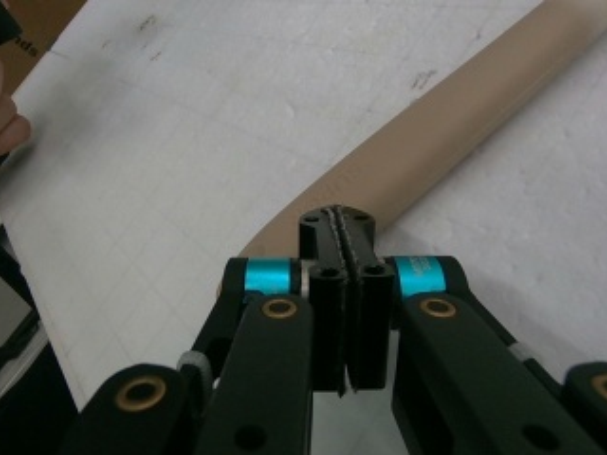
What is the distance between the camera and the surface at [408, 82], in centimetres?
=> It's about 13.8 cm away.
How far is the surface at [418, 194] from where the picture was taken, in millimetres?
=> The depth is 108 mm.
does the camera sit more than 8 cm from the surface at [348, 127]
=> yep
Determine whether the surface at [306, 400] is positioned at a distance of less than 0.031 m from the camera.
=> nope
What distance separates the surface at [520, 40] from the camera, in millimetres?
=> About 101 mm.
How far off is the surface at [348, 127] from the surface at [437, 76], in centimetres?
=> Estimated: 3.2 cm.
